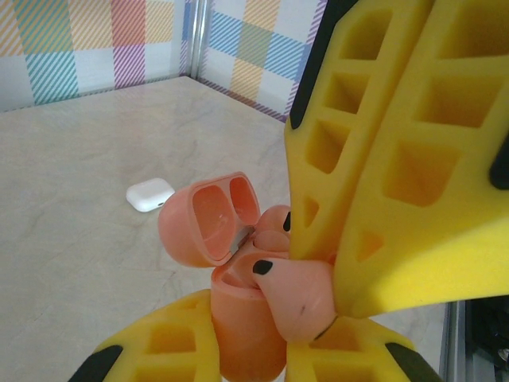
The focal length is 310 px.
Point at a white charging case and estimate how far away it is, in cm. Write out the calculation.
Location: (147, 195)
Edges: (129, 202), (172, 187)
Apparent size = sqrt((172 - 129)**2 + (202 - 187)**2) = 46 px
True size ~ 5.8 cm
Depth = focal length * true size / apparent size = 310 * 5.8 / 46 = 39.1 cm
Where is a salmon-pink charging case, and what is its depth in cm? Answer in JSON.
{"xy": [207, 219], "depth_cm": 8.6}
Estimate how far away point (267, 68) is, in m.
0.785
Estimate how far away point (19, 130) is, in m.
0.480
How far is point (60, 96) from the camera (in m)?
0.597
